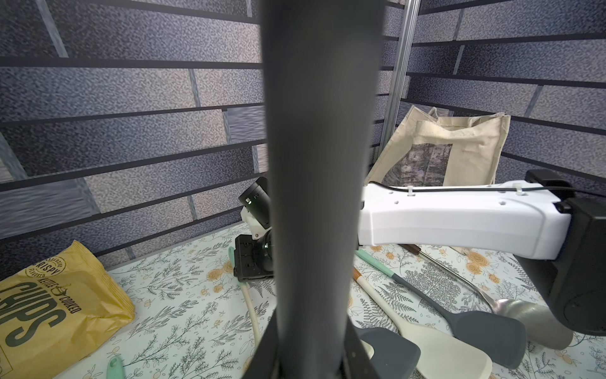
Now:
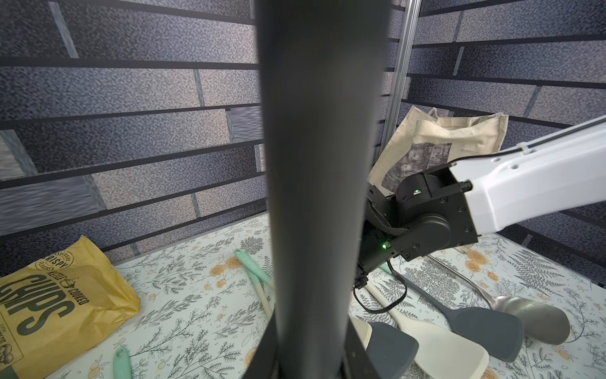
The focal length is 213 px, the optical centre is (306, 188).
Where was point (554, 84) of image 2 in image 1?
[556, 84]
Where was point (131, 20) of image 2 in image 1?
[122, 17]
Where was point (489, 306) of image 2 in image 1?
[490, 310]
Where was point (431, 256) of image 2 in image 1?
[431, 258]
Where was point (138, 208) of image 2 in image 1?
[133, 211]
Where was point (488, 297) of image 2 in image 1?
[489, 301]
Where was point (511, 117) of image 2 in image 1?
[513, 118]
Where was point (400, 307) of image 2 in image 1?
[401, 311]
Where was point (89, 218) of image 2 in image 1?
[82, 222]
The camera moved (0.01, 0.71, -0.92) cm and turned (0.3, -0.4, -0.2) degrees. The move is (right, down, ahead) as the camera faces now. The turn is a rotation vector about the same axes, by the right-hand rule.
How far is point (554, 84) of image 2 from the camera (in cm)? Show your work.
In image 1: (556, 84)
Lens distortion: small, but non-square pixels can throw off triangulation
Depth by eye ≈ 49.2 cm
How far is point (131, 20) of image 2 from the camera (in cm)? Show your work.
In image 1: (122, 17)
Lens distortion: small, but non-square pixels can throw off triangulation
Depth by eye ≈ 37.5 cm
